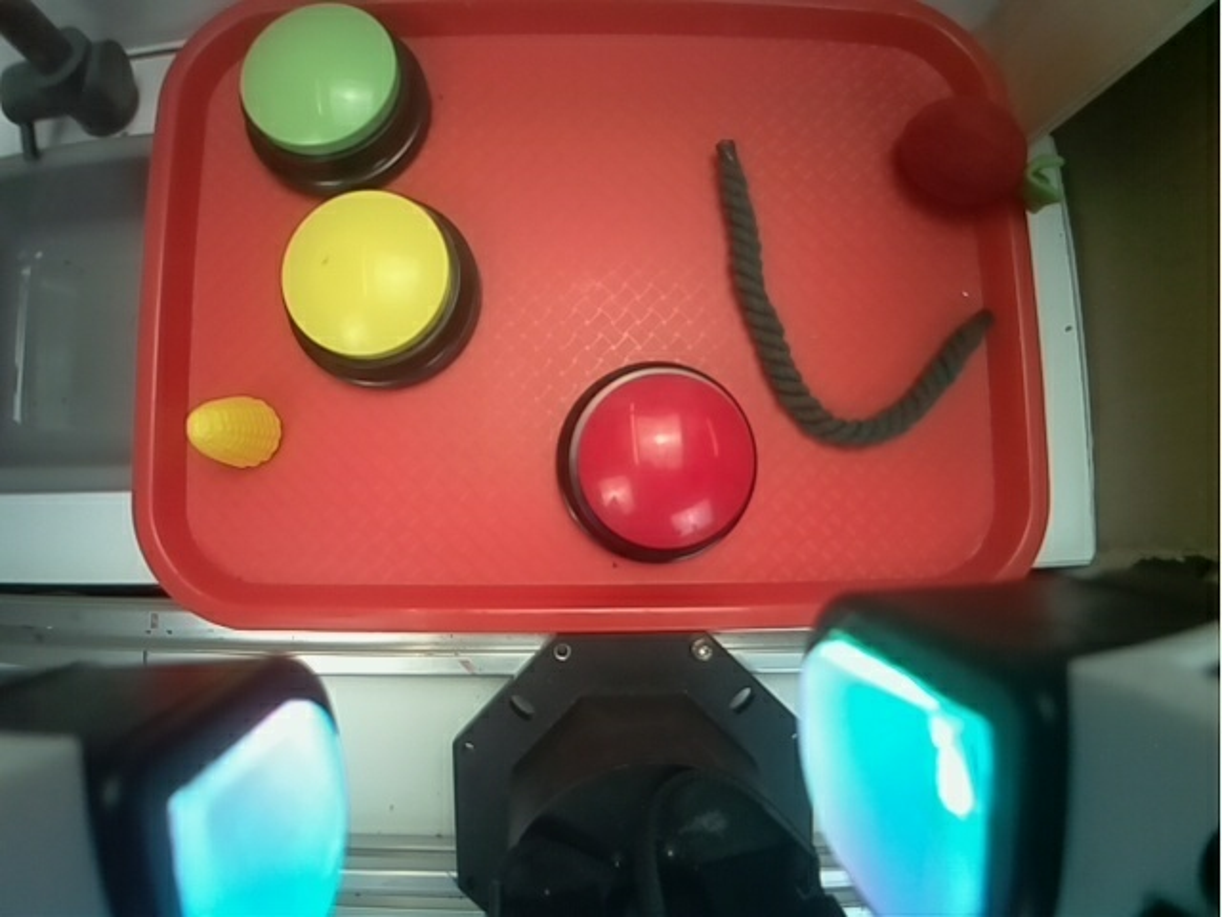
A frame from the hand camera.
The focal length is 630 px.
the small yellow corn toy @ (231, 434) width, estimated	0.039 metres
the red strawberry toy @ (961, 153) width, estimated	0.057 metres
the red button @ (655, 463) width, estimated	0.081 metres
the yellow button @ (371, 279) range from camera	0.250 metres
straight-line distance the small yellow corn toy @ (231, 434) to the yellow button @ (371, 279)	0.084 metres
